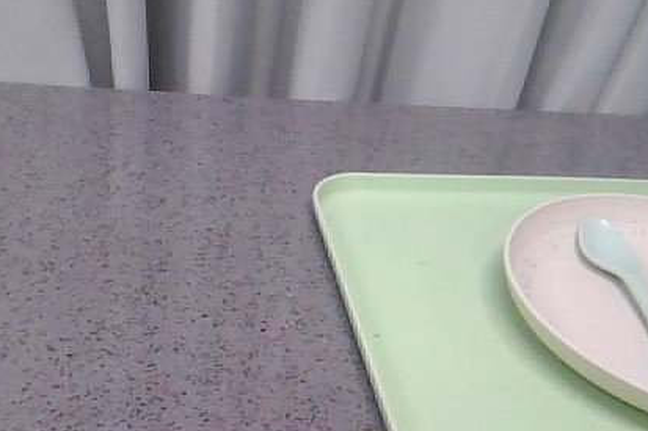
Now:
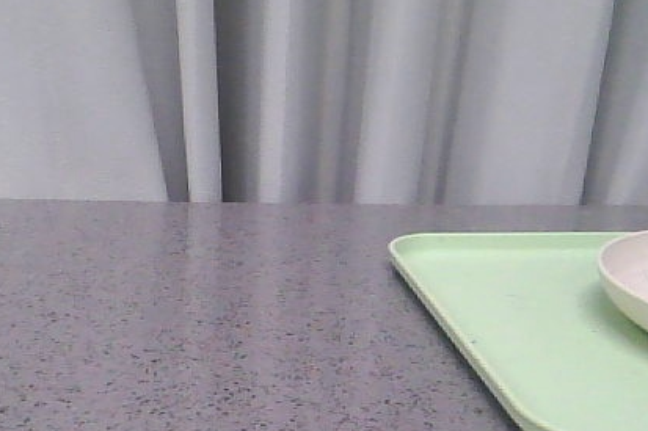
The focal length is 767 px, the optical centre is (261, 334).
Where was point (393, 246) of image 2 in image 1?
[317, 192]
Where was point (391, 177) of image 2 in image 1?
[329, 71]
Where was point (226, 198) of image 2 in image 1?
[153, 83]
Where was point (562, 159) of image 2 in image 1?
[505, 61]
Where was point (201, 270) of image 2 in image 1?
[122, 209]
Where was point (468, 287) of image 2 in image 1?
[384, 249]
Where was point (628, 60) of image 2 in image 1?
out of view
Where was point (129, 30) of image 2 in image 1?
out of view
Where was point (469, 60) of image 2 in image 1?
out of view
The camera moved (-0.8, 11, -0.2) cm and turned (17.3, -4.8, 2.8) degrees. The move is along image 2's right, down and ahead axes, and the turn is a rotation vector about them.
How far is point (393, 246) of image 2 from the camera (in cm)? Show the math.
Match in image 1: (317, 192)
Lens distortion: small
Without the rotation = (317, 192) rotated by (-17.3, 4.8, -2.8) degrees = (380, 421)
Shift in y = 421 − 246 = 175 px
Pixels from centre = 421 − 334 = 87 px
Depth = (focal length × move down − pixels from centre × move ahead) ÷ shift = (767 × 11 − 87 × (-0.2)) ÷ 175 = (8437 − (-17.4)) ÷ 175 = 8454.4 ÷ 175 = 48.3 cm
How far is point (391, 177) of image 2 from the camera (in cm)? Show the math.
Match in image 1: (329, 71)
Lens distortion: small
Without the rotation = (329, 71) rotated by (-17.3, 4.8, -2.8) degrees = (382, 307)
Shift in y = 307 − 177 = 130 px
Pixels from centre = 307 − 334 = -27 px
Depth = (focal length × move down − pixels from centre × move ahead) ÷ shift = (767 × 11 − (-27) × (-0.2)) ÷ 130 = (8437 − 5.4) ÷ 130 = 8431.6 ÷ 130 = 64.9 cm
